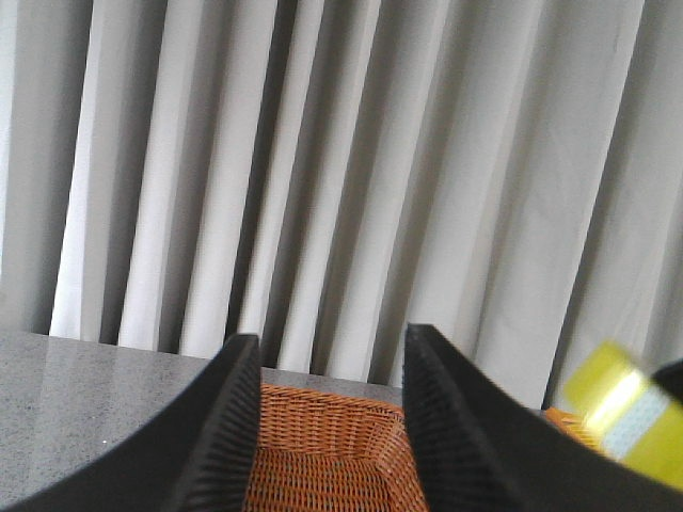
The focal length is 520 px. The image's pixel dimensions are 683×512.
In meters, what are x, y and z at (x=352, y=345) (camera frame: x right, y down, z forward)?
(0.016, 0.176, 0.816)

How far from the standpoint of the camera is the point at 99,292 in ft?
2.487

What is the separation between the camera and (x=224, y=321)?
78.5 centimetres

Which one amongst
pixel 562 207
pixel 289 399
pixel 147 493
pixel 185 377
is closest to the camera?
pixel 147 493

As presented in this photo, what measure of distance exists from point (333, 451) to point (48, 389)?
336 mm

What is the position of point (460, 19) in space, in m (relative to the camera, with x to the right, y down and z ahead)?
(0.171, -0.308, 0.761)

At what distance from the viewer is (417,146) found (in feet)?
2.530

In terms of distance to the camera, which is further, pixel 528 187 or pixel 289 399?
pixel 528 187

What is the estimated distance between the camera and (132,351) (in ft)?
2.459

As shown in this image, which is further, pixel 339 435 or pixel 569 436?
pixel 339 435

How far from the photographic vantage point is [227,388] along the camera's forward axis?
0.089 m

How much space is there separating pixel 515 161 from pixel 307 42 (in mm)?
357

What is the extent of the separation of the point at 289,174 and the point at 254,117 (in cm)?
9.3

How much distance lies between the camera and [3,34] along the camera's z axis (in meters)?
0.677

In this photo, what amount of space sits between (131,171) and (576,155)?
64.0 centimetres

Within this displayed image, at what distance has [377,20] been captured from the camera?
0.737 metres

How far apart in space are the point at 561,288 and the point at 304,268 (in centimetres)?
38.8

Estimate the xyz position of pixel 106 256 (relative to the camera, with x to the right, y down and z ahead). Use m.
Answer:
(-0.338, 0.034, 0.755)

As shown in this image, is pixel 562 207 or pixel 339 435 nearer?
pixel 339 435

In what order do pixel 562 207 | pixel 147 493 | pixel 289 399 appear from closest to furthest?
pixel 147 493 < pixel 289 399 < pixel 562 207

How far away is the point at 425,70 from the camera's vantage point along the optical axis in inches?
29.29

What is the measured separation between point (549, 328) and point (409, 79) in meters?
0.432

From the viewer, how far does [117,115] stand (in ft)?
2.393
